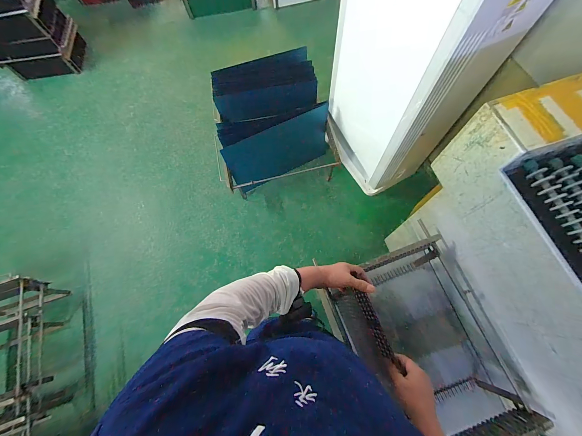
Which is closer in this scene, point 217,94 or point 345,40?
point 345,40

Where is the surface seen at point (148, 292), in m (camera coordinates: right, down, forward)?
(-0.865, 0.454, 1.528)

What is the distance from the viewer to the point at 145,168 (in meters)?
1.751

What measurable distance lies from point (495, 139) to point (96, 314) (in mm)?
1966

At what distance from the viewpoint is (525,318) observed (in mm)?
645

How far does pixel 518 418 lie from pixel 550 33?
1.286m

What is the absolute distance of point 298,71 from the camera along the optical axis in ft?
5.072

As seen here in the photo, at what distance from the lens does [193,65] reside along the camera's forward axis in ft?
6.718

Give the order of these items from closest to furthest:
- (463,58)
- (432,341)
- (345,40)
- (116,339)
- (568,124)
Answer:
(568,124) < (463,58) < (432,341) < (345,40) < (116,339)

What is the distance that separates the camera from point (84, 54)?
2.036 meters

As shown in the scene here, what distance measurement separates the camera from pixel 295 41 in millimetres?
2001

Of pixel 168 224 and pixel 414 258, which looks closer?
pixel 414 258

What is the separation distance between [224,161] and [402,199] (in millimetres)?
1106

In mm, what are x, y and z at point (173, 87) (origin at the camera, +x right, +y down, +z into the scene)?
(-918, -1020, 1976)

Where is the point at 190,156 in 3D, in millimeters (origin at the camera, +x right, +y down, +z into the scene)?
(-719, -441, 1803)

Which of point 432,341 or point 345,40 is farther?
point 345,40

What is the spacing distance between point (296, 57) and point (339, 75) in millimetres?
399

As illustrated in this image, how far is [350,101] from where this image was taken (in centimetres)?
138.2

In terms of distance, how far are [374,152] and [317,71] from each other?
107.2 cm

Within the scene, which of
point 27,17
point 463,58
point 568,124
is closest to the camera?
point 568,124

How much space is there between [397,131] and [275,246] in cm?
91.9

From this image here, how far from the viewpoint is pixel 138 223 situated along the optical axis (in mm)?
1689

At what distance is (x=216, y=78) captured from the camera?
1.513 metres
